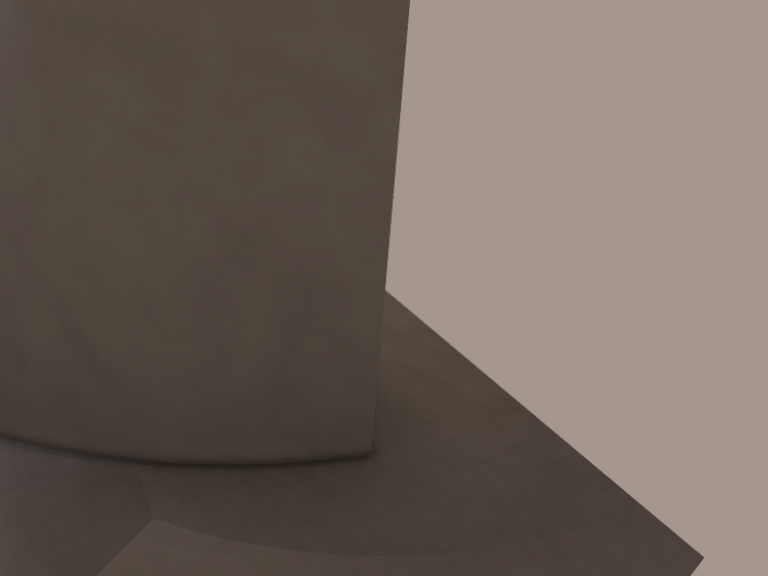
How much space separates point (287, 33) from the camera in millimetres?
561

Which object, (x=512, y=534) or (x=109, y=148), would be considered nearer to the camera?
(x=109, y=148)

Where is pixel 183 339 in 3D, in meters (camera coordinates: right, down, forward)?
(-0.445, 0.114, 0.663)

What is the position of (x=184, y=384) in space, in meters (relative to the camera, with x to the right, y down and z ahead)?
(-0.469, 0.227, 0.686)

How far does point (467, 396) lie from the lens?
125.5cm

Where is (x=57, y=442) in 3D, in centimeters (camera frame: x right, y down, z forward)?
(-94.6, 44.7, 58.8)

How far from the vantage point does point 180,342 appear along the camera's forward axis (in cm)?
66.2

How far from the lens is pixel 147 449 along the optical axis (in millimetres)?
688

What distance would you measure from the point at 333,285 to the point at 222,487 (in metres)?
0.59

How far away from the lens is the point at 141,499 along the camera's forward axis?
1.865 feet

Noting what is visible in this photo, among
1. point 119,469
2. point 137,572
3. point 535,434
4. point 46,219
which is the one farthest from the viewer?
point 535,434

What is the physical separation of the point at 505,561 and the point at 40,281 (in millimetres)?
1229

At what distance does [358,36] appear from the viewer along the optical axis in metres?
0.61

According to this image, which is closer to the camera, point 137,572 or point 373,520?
point 137,572

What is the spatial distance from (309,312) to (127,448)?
0.66 m

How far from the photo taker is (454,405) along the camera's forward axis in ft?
3.90

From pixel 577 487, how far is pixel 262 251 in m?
1.03

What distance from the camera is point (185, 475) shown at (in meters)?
0.69

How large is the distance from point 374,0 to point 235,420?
41.72 inches

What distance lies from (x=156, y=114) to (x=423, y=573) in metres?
1.08

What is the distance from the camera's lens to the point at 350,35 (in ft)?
1.97

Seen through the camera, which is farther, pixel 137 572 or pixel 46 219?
pixel 46 219

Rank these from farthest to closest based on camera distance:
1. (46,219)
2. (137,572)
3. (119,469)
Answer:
1. (119,469)
2. (46,219)
3. (137,572)
